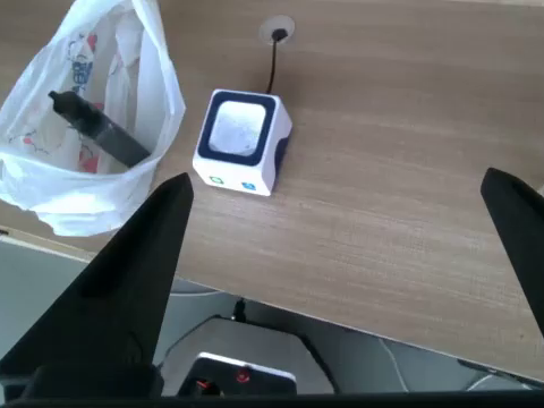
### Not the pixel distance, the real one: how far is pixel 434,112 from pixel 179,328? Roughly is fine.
102cm

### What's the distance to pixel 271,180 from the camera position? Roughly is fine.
47cm

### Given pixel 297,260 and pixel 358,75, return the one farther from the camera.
Pixel 358,75

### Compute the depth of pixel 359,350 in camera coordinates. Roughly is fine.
108cm

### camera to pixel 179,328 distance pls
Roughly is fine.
120cm

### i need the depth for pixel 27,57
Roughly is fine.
70cm

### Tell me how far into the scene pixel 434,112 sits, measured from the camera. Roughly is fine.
47cm

